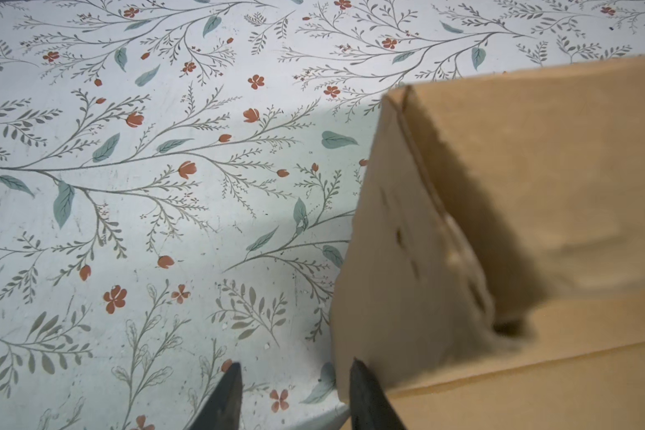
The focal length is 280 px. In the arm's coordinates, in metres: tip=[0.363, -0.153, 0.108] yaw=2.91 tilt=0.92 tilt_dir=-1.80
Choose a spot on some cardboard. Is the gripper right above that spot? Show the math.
Cardboard: at (525, 204)
Spot straight below the gripper: (293, 373)
Error right in the picture ≈ 0.043 m
Error up in the picture ≈ 0.029 m
Picture right, in the arm's axes = (cos(yaw), sin(yaw)) = (cos(2.91), sin(2.91)) = (-0.973, 0.230)
Picture up, in the arm's axes = (-sin(yaw), cos(yaw)) = (-0.230, -0.973)
Move = error right × picture right + error up × picture up = 0.043 × (-0.973, 0.230) + 0.029 × (-0.230, -0.973) = (-0.049, -0.018) m
New position = tip + move = (0.363, -0.153) + (-0.049, -0.018) = (0.314, -0.171) m
Length of the move = √((-0.049)² + (-0.018)²) = 0.052 m
Lined up (within 0.02 m)? 0.052 ≥ 0.02, so no
